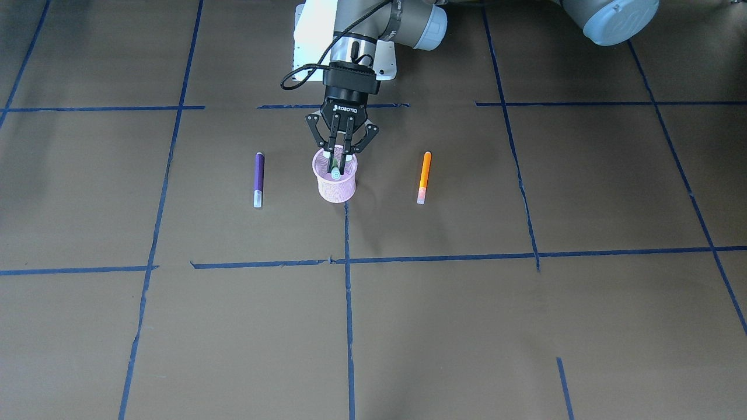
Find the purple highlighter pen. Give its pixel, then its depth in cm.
(259, 172), 90.2 cm
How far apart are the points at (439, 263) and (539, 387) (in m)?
0.293
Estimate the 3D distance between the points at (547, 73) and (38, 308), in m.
1.268
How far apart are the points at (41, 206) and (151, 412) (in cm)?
49.9
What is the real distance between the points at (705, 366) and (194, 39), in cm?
137.8
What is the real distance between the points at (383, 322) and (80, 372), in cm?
55.7
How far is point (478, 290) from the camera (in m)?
0.820
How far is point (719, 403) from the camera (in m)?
0.753
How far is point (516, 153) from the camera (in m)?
0.964
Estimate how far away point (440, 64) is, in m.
1.067
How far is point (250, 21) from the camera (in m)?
1.096
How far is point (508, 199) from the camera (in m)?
0.916
